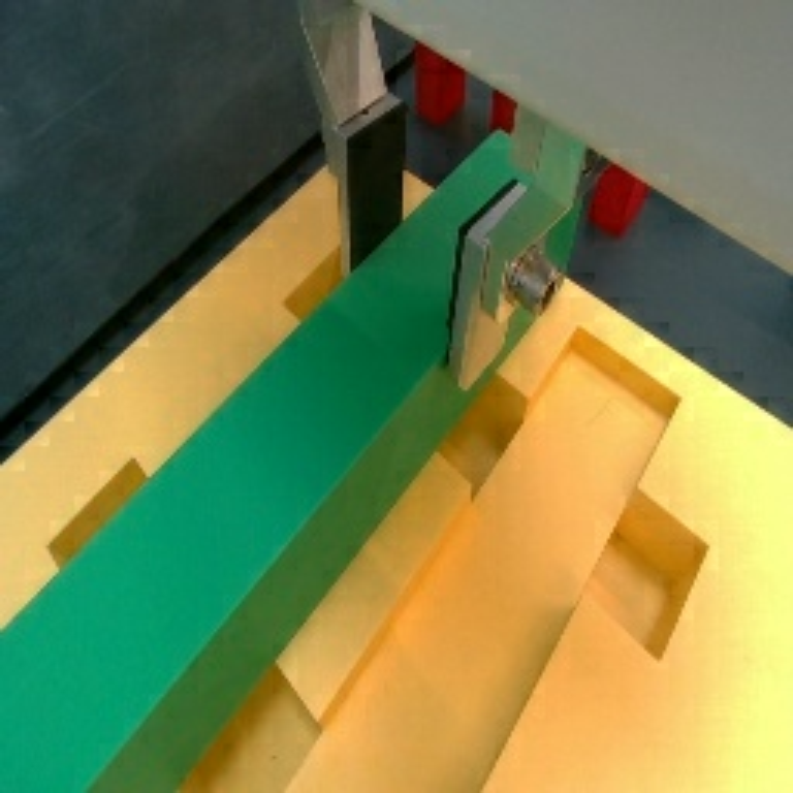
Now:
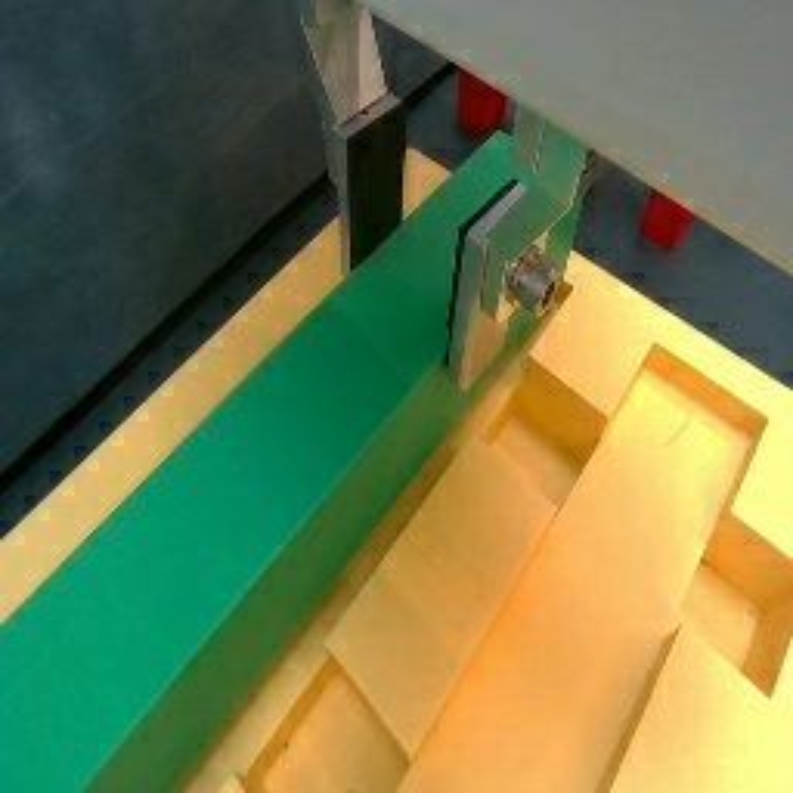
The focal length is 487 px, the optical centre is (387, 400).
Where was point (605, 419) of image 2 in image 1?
[526, 400]
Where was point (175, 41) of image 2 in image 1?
[127, 34]
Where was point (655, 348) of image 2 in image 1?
[579, 330]
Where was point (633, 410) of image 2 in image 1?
[557, 391]
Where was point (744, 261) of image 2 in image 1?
[688, 248]
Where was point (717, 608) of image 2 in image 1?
[630, 580]
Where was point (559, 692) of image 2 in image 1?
[467, 660]
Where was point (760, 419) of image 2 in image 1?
[673, 399]
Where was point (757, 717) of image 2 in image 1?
[644, 676]
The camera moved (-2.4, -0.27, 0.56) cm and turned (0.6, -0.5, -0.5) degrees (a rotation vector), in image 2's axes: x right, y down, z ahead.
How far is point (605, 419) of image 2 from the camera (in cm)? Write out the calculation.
Same point in image 1: (526, 400)
Lens distortion: small
With the camera's turn undone = (526, 400) rotated by (-0.6, 0.5, 0.5) degrees = (531, 406)
Disparity in x = 531 - 605 = -74 px
Pixels from centre = 531 - 387 = 144 px
Depth = (focal length * move right - pixels from centre * move ahead) / disparity = (487 * (-2.4) - 144 * 0.56) / (-74) = (-1168.8 - 80.64) / (-74) = -1249.44 / (-74) = 16.9 cm
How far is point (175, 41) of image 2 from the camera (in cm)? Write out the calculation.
Same point in image 1: (127, 34)
Lens distortion: small, but non-square pixels can throw off triangulation
Depth ≈ 26.0 cm
